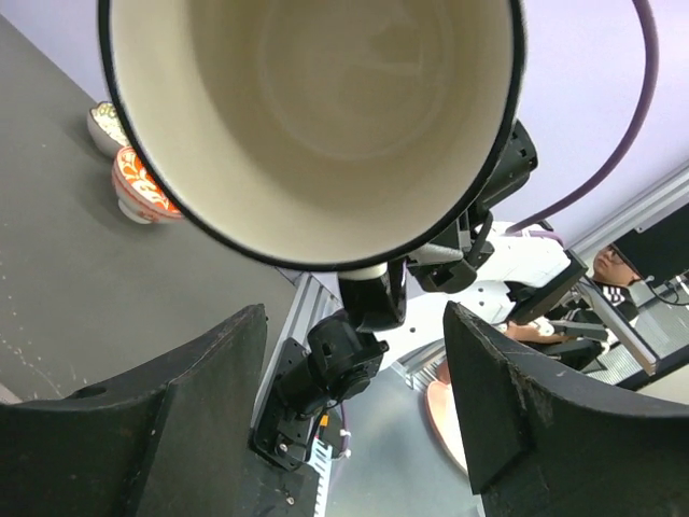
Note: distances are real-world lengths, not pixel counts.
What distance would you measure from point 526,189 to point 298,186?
69.3 cm

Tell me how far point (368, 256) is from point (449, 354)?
56 mm

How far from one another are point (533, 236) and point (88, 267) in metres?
0.488

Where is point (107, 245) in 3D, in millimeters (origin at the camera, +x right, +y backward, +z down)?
(-279, -479, -16)

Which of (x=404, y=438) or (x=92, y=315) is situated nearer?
(x=92, y=315)

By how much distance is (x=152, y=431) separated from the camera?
68mm

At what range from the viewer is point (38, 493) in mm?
49

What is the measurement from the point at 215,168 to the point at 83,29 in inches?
29.27

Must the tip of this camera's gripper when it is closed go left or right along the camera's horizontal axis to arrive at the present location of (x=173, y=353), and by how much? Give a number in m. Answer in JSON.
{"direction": "left", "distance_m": 0.042}

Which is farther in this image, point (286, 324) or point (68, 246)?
point (286, 324)

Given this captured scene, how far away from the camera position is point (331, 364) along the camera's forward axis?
46.7 cm

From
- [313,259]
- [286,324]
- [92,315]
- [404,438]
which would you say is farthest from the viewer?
[404,438]

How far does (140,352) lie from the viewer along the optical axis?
0.423m

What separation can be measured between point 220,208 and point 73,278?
0.401 m

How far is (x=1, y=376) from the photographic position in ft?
1.042

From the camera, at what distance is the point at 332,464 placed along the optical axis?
0.530m

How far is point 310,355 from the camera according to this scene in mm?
511

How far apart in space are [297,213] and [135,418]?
0.066 metres

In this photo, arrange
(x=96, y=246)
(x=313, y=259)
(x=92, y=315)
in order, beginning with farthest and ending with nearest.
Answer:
(x=96, y=246)
(x=92, y=315)
(x=313, y=259)

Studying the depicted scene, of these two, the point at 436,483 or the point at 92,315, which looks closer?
the point at 92,315

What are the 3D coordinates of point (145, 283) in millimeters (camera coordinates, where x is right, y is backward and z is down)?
(-238, -487, 29)

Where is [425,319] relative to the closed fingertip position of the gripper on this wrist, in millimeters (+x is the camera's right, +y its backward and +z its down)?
(88, -348, 52)

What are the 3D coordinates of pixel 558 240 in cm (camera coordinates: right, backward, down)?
(25.9, -52.0, -2.3)

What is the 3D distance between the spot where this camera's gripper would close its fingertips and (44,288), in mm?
372

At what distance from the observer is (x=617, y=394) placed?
0.229 feet

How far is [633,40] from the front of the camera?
0.607 metres

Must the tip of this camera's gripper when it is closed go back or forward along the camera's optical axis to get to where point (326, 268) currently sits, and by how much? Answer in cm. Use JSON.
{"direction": "back", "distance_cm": 4.5}
